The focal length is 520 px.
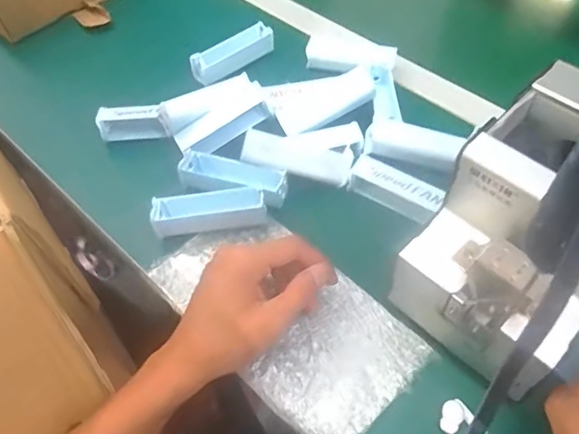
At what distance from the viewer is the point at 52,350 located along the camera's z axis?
1.328ft

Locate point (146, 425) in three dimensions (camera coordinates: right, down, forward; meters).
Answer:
(-0.104, 0.151, 0.380)

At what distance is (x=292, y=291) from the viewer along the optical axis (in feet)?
1.27

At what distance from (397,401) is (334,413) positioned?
4.9cm

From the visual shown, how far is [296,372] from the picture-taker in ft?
1.33

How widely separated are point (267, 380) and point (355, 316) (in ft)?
0.29

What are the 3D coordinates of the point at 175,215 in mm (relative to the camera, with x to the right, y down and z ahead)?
(-102, -2, 469)

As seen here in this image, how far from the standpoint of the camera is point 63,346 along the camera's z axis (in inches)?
16.04

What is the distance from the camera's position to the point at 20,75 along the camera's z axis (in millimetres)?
744

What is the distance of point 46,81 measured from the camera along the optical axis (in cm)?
75.4

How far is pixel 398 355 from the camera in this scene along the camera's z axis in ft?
1.35

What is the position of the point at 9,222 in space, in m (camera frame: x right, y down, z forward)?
(-0.201, 0.004, 0.374)

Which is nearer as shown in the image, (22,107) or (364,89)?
(364,89)

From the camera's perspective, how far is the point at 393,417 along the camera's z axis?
38.7 cm

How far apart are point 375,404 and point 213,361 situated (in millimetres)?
126

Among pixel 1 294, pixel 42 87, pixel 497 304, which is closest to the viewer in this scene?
pixel 497 304

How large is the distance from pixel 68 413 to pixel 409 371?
0.887 feet

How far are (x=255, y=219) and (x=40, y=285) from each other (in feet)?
0.61

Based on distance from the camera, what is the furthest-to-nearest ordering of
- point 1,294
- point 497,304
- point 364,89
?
point 364,89, point 1,294, point 497,304

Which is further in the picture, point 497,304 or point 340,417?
point 340,417

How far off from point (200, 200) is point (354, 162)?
149mm

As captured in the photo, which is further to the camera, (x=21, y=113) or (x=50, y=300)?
(x=21, y=113)

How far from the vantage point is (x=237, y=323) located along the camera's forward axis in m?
0.37
